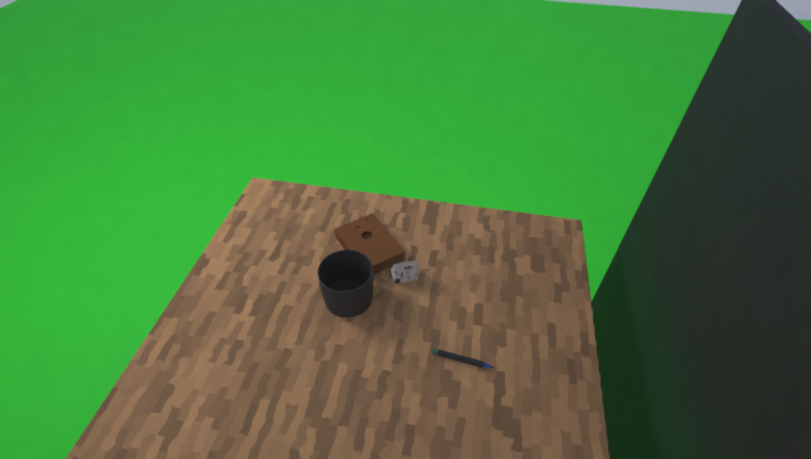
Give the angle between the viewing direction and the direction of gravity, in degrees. 45°
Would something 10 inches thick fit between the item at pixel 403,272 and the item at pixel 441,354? No
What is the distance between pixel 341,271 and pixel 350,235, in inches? 4 inches
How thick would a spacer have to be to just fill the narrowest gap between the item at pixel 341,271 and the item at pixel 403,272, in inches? 2 inches
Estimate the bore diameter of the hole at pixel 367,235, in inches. 1 inch
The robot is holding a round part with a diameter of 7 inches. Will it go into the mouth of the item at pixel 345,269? No
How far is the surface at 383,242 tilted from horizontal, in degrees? 0°
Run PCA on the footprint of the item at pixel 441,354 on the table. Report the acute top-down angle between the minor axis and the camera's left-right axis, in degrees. 74°
